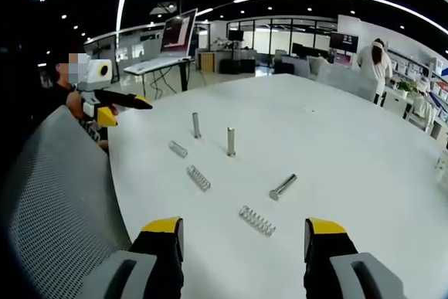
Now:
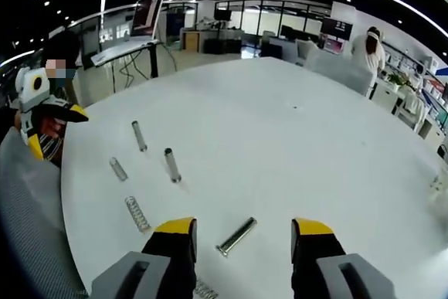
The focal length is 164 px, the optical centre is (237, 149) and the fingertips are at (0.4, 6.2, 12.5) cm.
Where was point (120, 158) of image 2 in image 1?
[179, 142]
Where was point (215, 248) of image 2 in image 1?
[268, 195]
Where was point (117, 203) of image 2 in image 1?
[179, 172]
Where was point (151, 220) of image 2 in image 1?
[212, 181]
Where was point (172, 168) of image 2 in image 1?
[230, 145]
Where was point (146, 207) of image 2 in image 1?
[207, 173]
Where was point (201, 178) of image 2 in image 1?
[249, 154]
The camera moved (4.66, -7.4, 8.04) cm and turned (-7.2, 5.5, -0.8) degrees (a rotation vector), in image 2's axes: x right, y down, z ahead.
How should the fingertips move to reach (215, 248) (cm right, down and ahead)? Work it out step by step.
Same point in image 1: (268, 195)
Lens distortion: too large to triangulate
Depth by eye ~ 16.1 cm
Right of the camera ~ -2.6 cm
Down from the camera ~ 11.2 cm
From the fingertips = (right, down, depth) - fingertips = (-2.6, 11.2, 16.1) - (0.4, 6.2, 12.5) = (-3.0, 5.0, 3.6) cm
Between the fingers? no
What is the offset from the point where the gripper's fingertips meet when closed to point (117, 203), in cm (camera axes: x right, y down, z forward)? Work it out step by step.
Same point in image 1: (179, 172)
Lens distortion: too large to triangulate
Depth by eye ~ 18.1 cm
Right of the camera ~ -17.4 cm
Down from the camera ~ 7.8 cm
From the fingertips = (right, down, depth) - fingertips = (-17.4, 7.8, 18.1) - (0.4, 6.2, 12.5) = (-17.8, 1.6, 5.6) cm
Between the fingers? no
